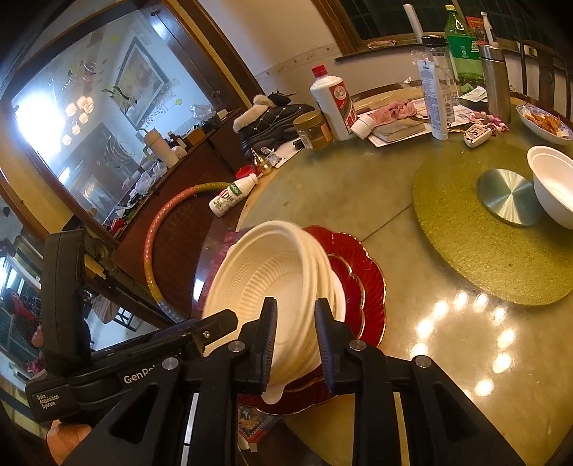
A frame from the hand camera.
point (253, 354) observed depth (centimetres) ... 7.9
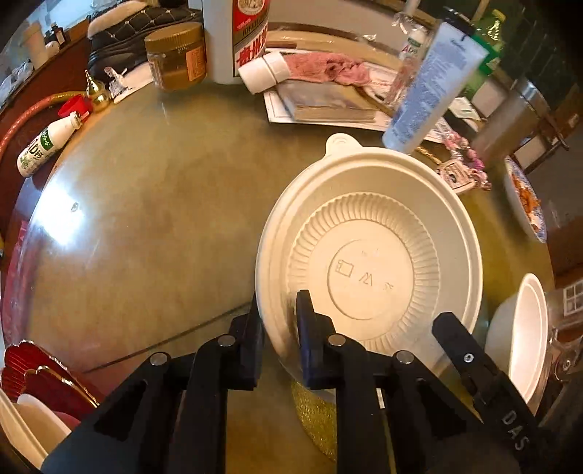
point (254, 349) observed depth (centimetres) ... 7.5
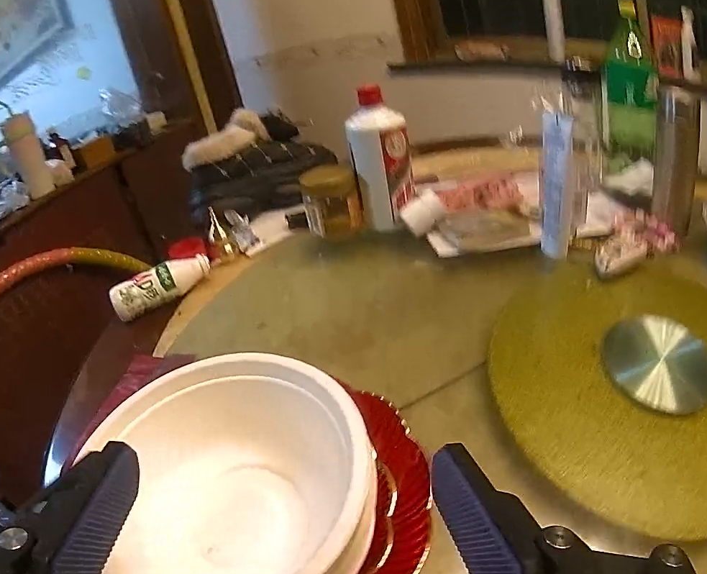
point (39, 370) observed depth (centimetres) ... 95.3
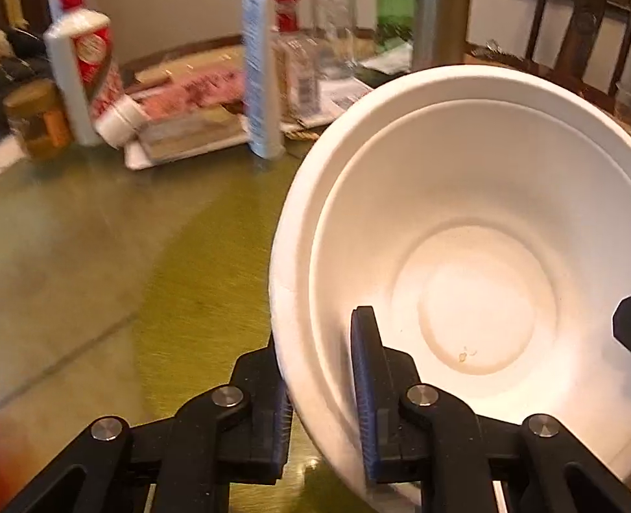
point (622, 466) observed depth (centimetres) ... 8.9
